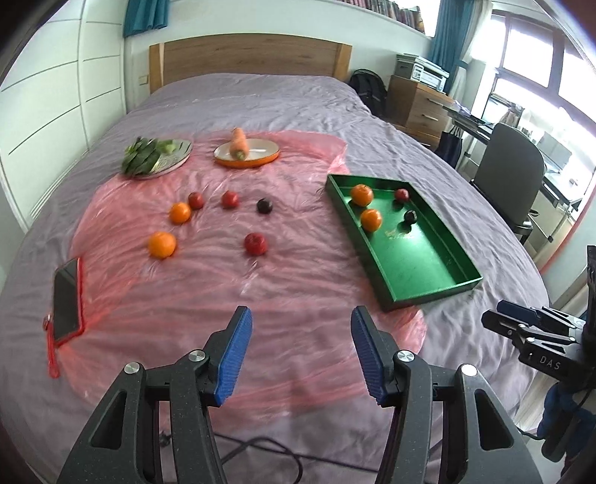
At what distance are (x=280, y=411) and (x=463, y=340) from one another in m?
0.27

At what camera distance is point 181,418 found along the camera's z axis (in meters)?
0.04

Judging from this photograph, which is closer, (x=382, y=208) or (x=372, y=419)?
(x=372, y=419)

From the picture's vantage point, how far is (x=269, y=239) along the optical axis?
0.35 meters

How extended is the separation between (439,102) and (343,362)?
6.933ft

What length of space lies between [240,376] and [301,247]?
20.0 cm

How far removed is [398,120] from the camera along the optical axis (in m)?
1.62

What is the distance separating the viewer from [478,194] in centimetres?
61.4

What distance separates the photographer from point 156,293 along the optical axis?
0.26 m

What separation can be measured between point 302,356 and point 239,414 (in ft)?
0.31

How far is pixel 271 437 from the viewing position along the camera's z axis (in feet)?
0.54

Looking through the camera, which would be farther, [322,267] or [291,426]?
[322,267]

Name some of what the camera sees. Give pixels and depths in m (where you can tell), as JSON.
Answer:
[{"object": "chair", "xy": [512, 174]}, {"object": "pink plastic sheet", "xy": [208, 299], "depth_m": 0.266}, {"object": "red case", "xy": [67, 295]}, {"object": "carrot", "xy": [246, 150], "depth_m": 0.513}, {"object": "cable", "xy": [261, 447]}]

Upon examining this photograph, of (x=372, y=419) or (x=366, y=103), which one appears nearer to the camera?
(x=372, y=419)

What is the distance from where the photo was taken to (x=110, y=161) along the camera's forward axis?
493 millimetres

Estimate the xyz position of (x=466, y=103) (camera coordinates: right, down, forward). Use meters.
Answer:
(1.606, -1.351, 1.455)

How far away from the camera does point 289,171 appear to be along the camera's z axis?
19.65 inches

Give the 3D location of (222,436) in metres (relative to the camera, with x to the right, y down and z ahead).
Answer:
(-0.076, 0.193, 0.159)
